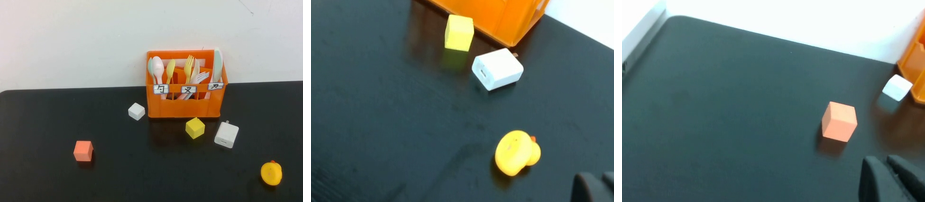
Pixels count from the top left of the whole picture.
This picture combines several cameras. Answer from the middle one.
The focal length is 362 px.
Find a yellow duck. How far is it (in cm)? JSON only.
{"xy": [516, 152], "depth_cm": 38.5}
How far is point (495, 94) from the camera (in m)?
0.477
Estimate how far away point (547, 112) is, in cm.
47.7
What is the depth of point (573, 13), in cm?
59.8
